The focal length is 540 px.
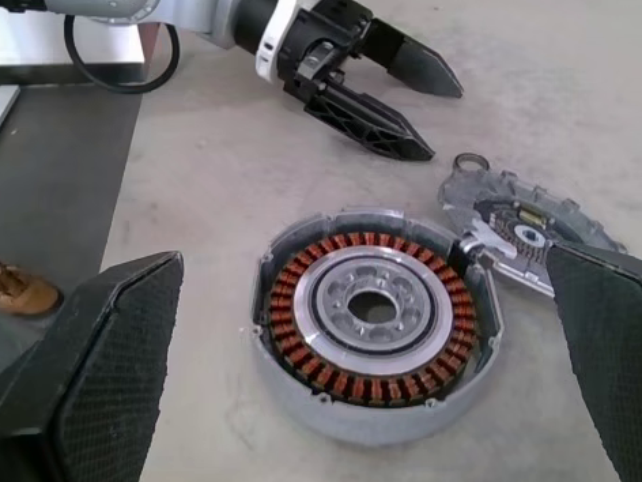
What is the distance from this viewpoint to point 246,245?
10.04 inches

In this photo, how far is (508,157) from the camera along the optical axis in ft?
0.987

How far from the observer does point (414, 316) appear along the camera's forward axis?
0.205m

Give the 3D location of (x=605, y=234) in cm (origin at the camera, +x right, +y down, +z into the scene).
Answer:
(13.5, -0.3, 25.2)

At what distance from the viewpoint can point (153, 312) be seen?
86mm

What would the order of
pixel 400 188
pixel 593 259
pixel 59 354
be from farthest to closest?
pixel 400 188 > pixel 593 259 > pixel 59 354

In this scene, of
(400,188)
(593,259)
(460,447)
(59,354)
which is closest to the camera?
(59,354)

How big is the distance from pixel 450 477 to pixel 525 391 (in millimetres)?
43

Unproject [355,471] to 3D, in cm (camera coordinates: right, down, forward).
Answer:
(1.2, 7.7, 18.1)

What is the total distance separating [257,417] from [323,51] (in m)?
0.198

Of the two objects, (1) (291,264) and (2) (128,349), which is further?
(1) (291,264)

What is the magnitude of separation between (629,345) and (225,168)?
243mm

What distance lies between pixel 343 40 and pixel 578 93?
0.167 metres

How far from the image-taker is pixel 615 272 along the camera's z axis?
0.079 meters

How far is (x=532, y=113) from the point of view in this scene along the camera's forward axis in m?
0.331

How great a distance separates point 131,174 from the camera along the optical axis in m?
0.289

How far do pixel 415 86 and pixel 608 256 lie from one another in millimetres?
287

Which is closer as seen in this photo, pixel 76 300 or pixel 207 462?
pixel 76 300

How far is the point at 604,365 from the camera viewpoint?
0.268ft

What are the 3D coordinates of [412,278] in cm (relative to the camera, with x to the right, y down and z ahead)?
(3.6, 1.5, 21.2)

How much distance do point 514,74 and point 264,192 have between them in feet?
0.675

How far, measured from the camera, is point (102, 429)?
0.067 m

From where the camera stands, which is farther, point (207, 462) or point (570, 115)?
point (570, 115)
